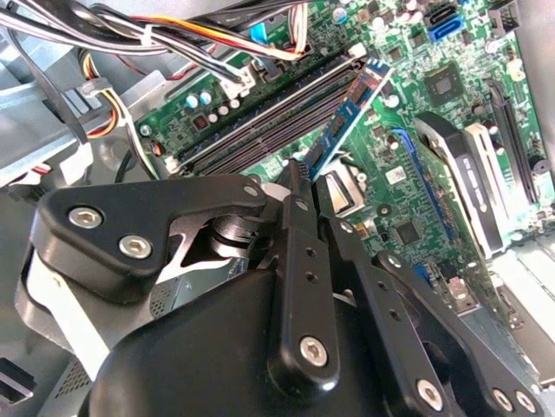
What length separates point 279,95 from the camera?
0.743ft

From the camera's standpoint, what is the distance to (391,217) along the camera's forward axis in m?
0.278

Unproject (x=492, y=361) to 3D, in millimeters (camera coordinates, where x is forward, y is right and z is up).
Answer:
(88, 56, -40)

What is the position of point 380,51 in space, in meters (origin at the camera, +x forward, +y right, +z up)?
(0.218, 0.066, 0.098)

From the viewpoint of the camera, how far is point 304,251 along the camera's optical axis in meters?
0.096

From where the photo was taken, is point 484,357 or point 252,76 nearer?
point 484,357

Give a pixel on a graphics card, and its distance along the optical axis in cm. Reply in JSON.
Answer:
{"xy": [468, 175], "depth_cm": 18.2}

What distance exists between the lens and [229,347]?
0.068 m

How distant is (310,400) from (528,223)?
0.292m

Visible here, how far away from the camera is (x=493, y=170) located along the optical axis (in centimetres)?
24.0

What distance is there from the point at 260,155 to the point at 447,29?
141mm

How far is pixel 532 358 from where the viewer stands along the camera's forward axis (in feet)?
0.714

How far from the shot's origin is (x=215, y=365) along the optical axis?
6.3cm

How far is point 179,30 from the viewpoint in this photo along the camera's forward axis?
167mm

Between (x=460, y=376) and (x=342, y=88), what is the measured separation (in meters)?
0.183

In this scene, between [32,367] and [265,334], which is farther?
[32,367]

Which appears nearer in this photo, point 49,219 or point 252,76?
point 49,219

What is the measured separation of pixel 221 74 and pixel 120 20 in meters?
0.053
